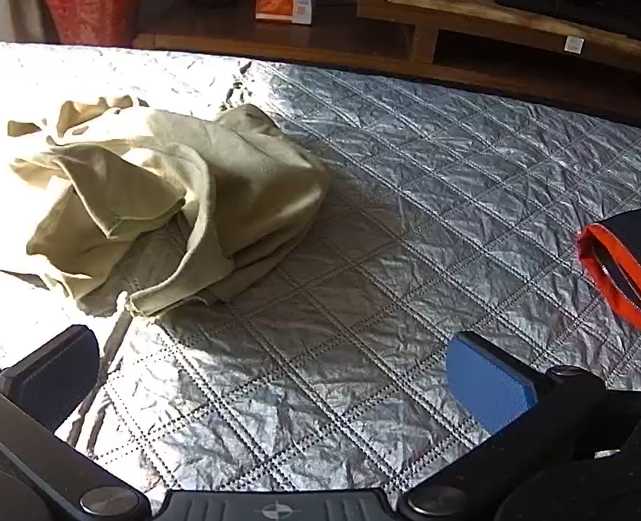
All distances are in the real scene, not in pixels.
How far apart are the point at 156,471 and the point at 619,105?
3.834 feet

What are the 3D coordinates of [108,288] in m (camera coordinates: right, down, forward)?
(-0.149, 0.022, 0.370)

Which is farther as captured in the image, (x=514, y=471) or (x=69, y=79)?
(x=69, y=79)

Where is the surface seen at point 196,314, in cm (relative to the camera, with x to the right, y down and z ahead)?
(-8.3, 3.7, 36.7)

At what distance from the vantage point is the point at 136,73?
616 millimetres

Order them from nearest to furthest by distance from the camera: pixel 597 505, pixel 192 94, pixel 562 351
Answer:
pixel 597 505
pixel 562 351
pixel 192 94

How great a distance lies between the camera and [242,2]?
47.99 inches

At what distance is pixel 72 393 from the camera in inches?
4.42

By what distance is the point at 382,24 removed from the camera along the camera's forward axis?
120.3cm

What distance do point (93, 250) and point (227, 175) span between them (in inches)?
4.37

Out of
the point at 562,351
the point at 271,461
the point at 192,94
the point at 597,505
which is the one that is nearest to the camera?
the point at 597,505

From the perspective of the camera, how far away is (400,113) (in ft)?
1.99

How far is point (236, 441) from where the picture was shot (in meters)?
0.30

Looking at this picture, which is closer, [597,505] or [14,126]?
[597,505]

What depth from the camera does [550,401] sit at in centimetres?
8.3

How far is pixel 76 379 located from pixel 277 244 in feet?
0.96

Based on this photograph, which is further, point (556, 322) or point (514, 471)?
point (556, 322)

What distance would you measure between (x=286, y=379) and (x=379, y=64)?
2.956 ft

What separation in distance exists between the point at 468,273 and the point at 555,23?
885mm

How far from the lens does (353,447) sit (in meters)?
0.31

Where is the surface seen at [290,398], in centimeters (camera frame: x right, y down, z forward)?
(-1.7, 8.4, 32.8)

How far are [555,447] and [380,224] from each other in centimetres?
39.3

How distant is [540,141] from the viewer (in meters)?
0.60
